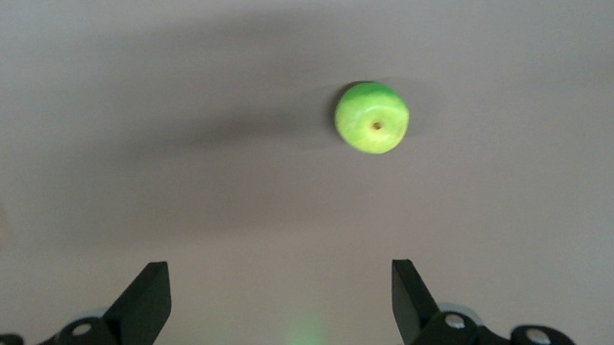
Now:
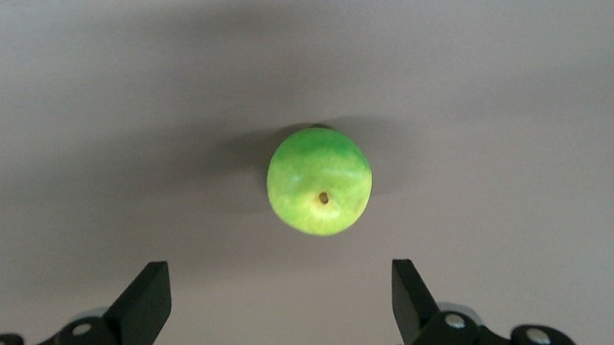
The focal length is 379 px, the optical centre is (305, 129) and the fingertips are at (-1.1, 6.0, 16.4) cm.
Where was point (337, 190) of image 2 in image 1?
[386, 119]
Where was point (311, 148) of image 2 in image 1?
[369, 91]
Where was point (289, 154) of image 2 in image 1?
[354, 96]
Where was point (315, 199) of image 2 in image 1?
[371, 126]
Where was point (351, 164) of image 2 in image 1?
[396, 103]
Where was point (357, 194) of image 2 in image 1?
[399, 124]
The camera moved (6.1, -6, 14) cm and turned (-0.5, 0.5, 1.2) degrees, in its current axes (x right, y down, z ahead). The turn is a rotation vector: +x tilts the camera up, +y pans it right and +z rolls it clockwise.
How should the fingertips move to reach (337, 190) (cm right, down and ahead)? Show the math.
Match in image 1: (386, 119)
Lens distortion: small
With the camera's turn undone = (386, 119) rotated by (0.5, -0.5, -1.2) degrees = (382, 114)
Disparity in y = 114 - 190 = -76 px
Pixels from centre = 114 - 129 = -15 px
Depth = (focal length * move down - pixels from centre * move ahead) / disparity = (379 * (-6) - (-15) * 14) / (-76) = (-2274 - (-210)) / (-76) = -2064 / (-76) = 27.2 cm
Right of the camera = (x - centre x) * depth / focal length = (337 - 305) * 27.2 / 379 = 2.3 cm
Down from the camera = (y - centre y) * depth / focal length = (190 - 129) * 27.2 / 379 = 4.4 cm
Offset = (right, down, depth) - fingertips = (2.3, 4.4, 27.2) - (-1.1, 6.0, 16.4) = (3.4, -1.6, 10.8) cm
Between the fingers? no
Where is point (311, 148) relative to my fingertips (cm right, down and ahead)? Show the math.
Match in image 1: (369, 91)
Lens distortion: small
With the camera's turn undone = (369, 91) rotated by (0.5, -0.5, -1.2) degrees = (365, 86)
Disparity in y = 86 - 148 = -62 px
Pixels from centre = 86 - 129 = -43 px
Depth = (focal length * move down - pixels from centre * move ahead) / disparity = (379 * (-6) - (-43) * 14) / (-62) = (-2274 - (-602)) / (-62) = -1672 / (-62) = 27.0 cm
Right of the camera = (x - centre x) * depth / focal length = (311 - 305) * 27.0 / 379 = 0.4 cm
Down from the camera = (y - centre y) * depth / focal length = (148 - 129) * 27.0 / 379 = 1.4 cm
Offset = (right, down, depth) - fingertips = (0.4, 1.4, 27.0) - (-1.1, 6.0, 16.4) = (1.5, -4.6, 10.6) cm
Between the fingers? no
